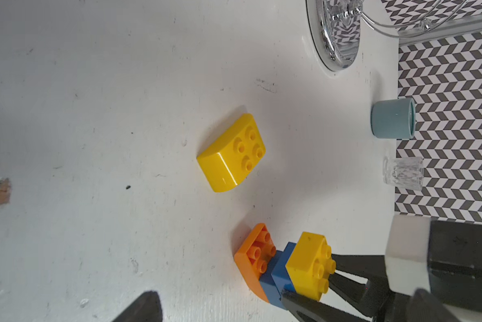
How far away along the pointing direction is the orange oblong brick near column 256, row 251 from the gripper fingertips? 112 millimetres.
Distance, please: fingertips to the small blue brick near column 281, row 277. 147 millimetres.
Could you tell me how far to the left or right the orange oblong brick near column 256, row 251 is from the fingers? 9 millimetres to the left.
